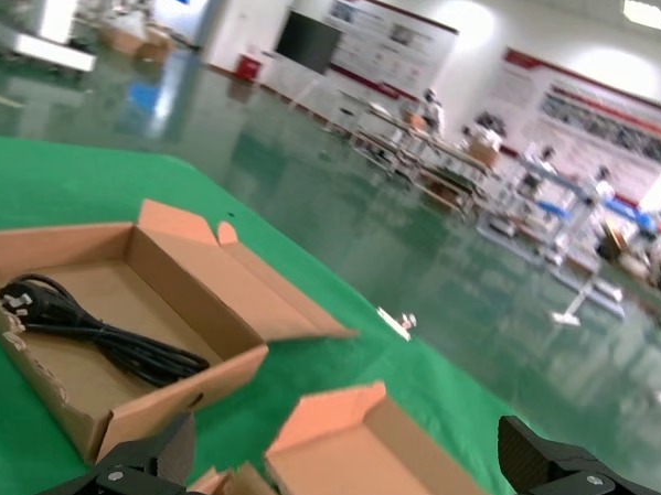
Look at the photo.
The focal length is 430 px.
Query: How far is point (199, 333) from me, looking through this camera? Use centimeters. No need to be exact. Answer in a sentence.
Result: Point (199, 333) appears at a camera distance of 49 cm.
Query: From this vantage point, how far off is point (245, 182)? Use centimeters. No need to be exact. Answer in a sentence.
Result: Point (245, 182) lies at roughly 330 cm from the camera.
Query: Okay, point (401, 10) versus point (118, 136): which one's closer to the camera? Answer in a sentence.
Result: Of point (401, 10) and point (118, 136), nearest the camera position is point (118, 136).
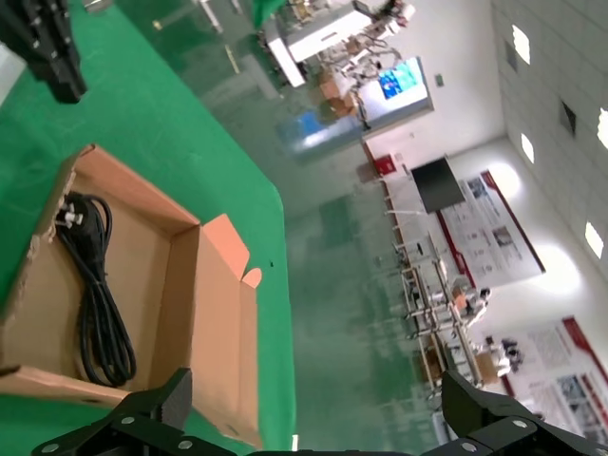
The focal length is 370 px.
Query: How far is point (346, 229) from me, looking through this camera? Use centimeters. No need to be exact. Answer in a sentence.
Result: Point (346, 229) appears at a camera distance of 423 cm.
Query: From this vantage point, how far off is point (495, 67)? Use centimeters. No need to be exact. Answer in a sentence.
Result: Point (495, 67) lies at roughly 592 cm from the camera.
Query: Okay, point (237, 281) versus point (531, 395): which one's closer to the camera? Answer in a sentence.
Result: Of point (237, 281) and point (531, 395), nearest the camera position is point (237, 281).
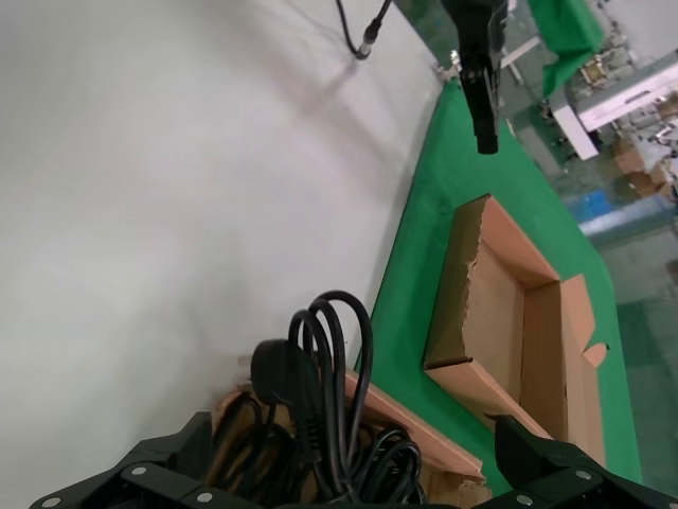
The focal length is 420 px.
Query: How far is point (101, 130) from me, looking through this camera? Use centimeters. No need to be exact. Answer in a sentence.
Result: Point (101, 130) appears at a camera distance of 28 cm.
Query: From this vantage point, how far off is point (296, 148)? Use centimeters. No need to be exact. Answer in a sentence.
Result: Point (296, 148) lies at roughly 41 cm from the camera.
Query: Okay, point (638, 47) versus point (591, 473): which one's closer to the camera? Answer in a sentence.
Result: Of point (638, 47) and point (591, 473), nearest the camera position is point (591, 473).
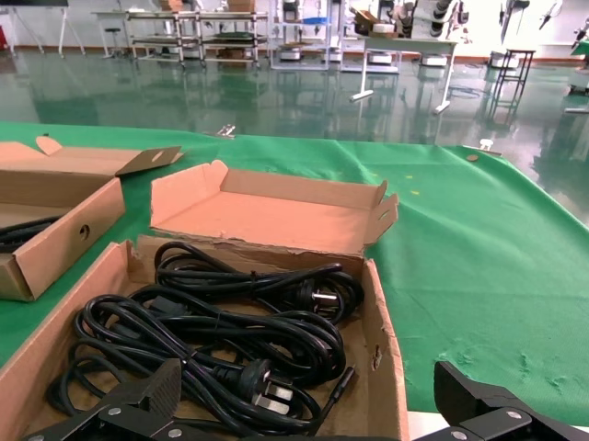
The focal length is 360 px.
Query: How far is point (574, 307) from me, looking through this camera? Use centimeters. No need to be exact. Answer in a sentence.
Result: Point (574, 307) appears at a camera distance of 34 cm.
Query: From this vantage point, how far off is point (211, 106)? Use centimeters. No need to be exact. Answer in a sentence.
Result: Point (211, 106) lies at roughly 343 cm from the camera.
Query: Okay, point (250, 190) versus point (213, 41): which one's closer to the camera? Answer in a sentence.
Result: Of point (250, 190) and point (213, 41), nearest the camera position is point (250, 190).
